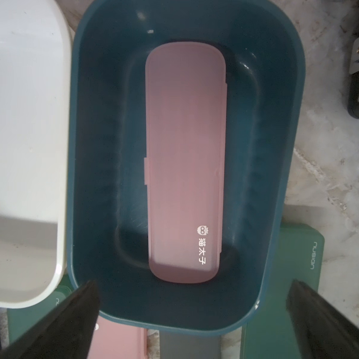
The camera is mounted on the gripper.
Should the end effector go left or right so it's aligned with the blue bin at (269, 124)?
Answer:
Right
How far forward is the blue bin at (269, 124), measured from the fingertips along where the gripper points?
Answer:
Around 115 mm
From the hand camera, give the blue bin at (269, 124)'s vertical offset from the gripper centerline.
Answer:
Up by 49 mm
